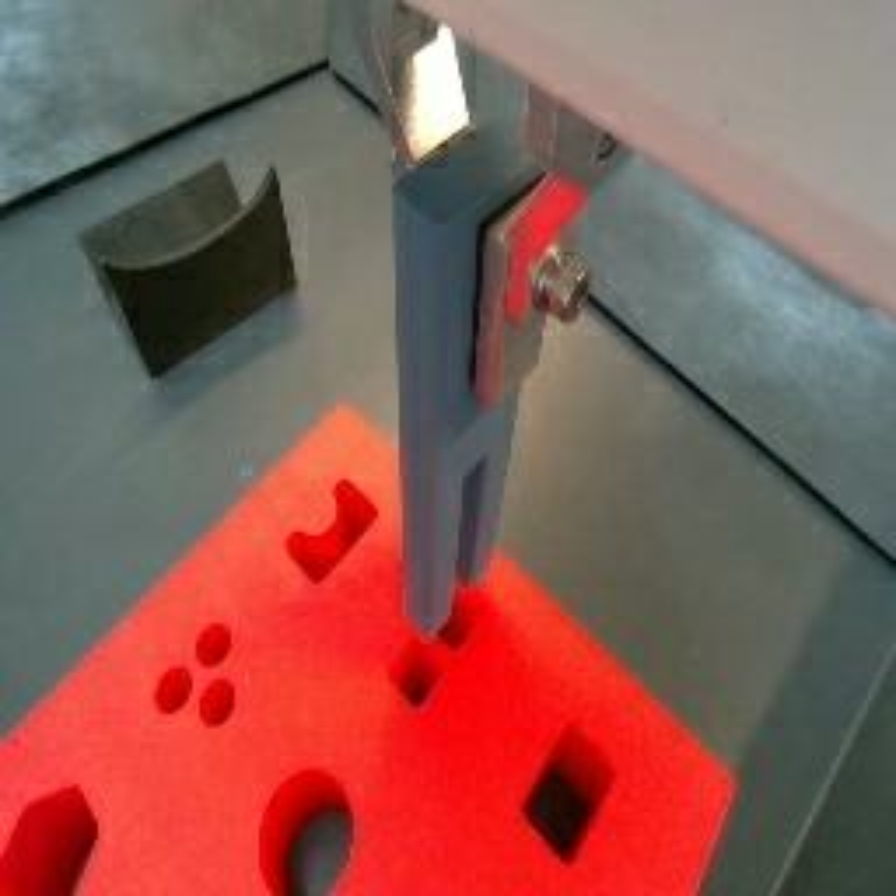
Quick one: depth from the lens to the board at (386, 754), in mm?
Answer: It's about 218 mm away.
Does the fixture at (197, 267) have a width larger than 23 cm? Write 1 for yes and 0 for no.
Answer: 0
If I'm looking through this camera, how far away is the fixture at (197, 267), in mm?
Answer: I'd estimate 367 mm.
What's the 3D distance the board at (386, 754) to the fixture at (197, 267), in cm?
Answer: Estimated: 27.5 cm.
